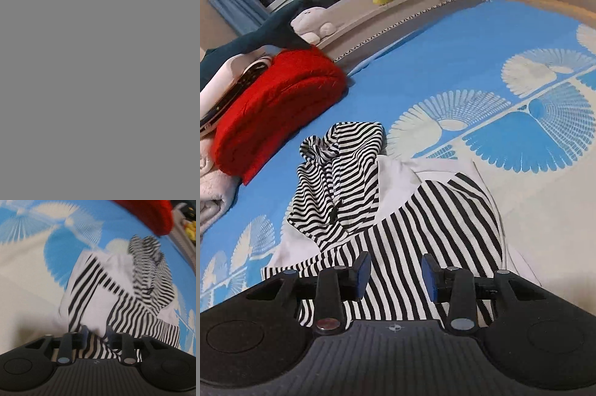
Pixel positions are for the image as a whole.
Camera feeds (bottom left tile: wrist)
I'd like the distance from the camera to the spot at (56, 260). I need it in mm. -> Somewhere near 229mm.
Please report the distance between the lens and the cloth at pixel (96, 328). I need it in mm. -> 222mm or so.
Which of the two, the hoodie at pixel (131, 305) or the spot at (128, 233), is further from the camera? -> The spot at (128, 233) is further away.
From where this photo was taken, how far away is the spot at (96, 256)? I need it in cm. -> About 26.8cm from the camera.
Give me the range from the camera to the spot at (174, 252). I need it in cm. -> The depth is 63.3cm.
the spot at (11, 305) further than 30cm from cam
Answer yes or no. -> No.
